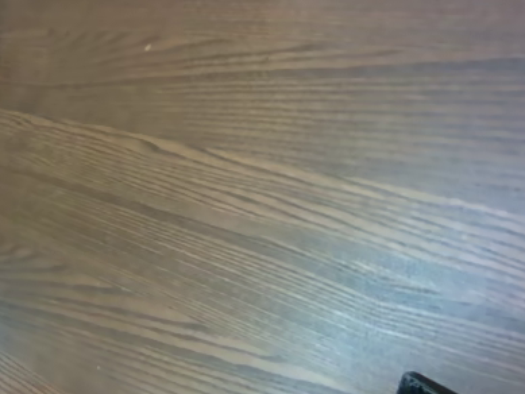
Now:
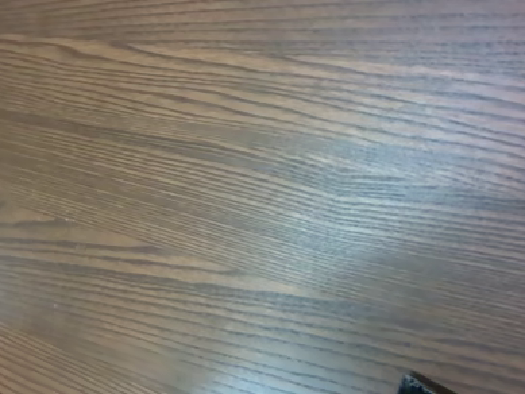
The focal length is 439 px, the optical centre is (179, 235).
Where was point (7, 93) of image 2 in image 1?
[88, 173]
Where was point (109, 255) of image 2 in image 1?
[159, 327]
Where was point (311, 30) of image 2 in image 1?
[363, 158]
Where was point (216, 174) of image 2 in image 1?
[268, 267]
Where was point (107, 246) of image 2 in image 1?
[158, 318]
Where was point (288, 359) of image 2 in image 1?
out of view
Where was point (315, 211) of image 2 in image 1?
[356, 311]
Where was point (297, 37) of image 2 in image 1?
[351, 162]
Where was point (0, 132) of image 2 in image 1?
[76, 205]
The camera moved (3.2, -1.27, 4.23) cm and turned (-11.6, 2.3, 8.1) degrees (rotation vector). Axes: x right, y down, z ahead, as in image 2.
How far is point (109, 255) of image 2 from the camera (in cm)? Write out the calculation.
Same point in image 1: (159, 327)
Lens distortion: small
With the camera's turn undone = (159, 327) rotated by (11.6, -2.3, -8.1) degrees = (149, 240)
Shift in x = 149 - 109 = 40 px
Pixels from centre = 149 - 179 = -30 px
Depth = (focal length · move right - pixels from centre · move ahead) / shift = (439 · 3.2 - (-30) · 4.23) / 40 = (1404.8 - (-126.9)) / 40 = 1531.7 / 40 = 38.3 cm
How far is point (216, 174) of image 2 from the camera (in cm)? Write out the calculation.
Same point in image 1: (268, 267)
Lens distortion: small
With the camera's turn undone = (268, 267) rotated by (11.6, -2.3, -8.1) degrees = (248, 166)
Shift in x = 248 - 216 = 32 px
Pixels from centre = 248 - 179 = 69 px
Depth = (focal length · move right - pixels from centre · move ahead) / shift = (439 · 3.2 - 69 · 4.23) / 32 = (1404.8 - 291.87) / 32 = 1112.93 / 32 = 34.8 cm
